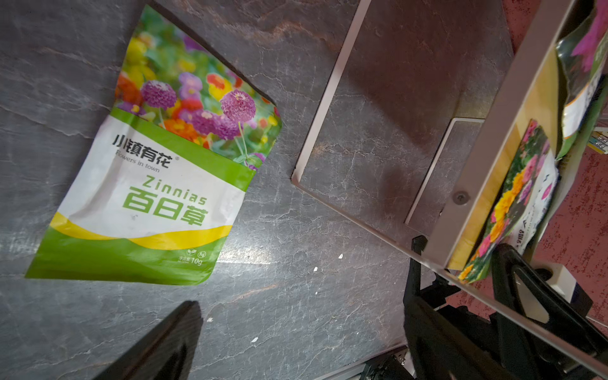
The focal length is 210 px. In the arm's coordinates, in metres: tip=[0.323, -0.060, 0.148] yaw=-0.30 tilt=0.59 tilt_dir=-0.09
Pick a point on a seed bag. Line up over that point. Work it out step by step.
Seed bag: pixel (142, 222)
Going straight down, the gripper lands at: (224, 204)
Error right in the image ≈ -0.062 m
Error up in the image ≈ 0.000 m
Image right, in the arm's axes = (cos(yaw), sin(yaw)) = (cos(-0.30), sin(-0.30)) = (0.955, -0.296)
Image up, in the arm's axes = (-sin(yaw), cos(yaw)) = (0.296, 0.955)
Move = error right × image right + error up × image up = -0.062 × (0.955, -0.296) + 0.000 × (0.296, 0.955) = (-0.059, 0.018) m
Target = tip + move = (0.323, -0.060) + (-0.059, 0.018) = (0.264, -0.042) m
Length of the move = √((-0.059)² + 0.018²) = 0.062 m
Lined up before the move (within 0.02 m)? 0.062 ≥ 0.02, so no
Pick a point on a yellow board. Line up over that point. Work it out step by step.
Yellow board: pixel (539, 108)
Going straight down, the gripper lands at: (224, 204)
Error right in the image ≈ 0.143 m
Error up in the image ≈ 0.078 m
Image right, in the arm's axes = (cos(yaw), sin(yaw)) = (cos(-0.30), sin(-0.30)) = (0.955, -0.296)
Image up, in the arm's axes = (-sin(yaw), cos(yaw)) = (0.296, 0.955)
Move = error right × image right + error up × image up = 0.143 × (0.955, -0.296) + 0.078 × (0.296, 0.955) = (0.160, 0.032) m
Target = tip + move = (0.323, -0.060) + (0.160, 0.032) = (0.483, -0.028) m
Length of the move = √(0.160² + 0.032²) = 0.163 m
Lined up before the move (within 0.02 m)? 0.163 ≥ 0.02, so no
